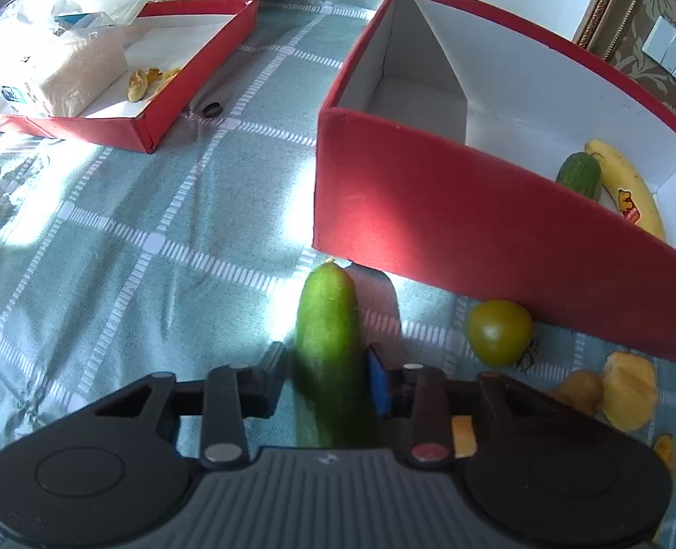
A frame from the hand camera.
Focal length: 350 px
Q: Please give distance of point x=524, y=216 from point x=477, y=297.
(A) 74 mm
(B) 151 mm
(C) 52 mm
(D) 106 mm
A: (A) 74 mm
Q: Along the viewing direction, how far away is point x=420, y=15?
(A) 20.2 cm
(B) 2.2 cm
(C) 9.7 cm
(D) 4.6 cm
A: (A) 20.2 cm
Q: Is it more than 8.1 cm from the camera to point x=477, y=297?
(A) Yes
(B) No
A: (A) Yes
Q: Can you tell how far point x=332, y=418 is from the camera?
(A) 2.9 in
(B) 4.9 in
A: (B) 4.9 in
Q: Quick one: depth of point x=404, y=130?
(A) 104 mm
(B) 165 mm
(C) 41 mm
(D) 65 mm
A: (A) 104 mm
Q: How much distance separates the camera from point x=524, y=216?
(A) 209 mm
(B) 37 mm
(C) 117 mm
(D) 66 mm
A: (C) 117 mm
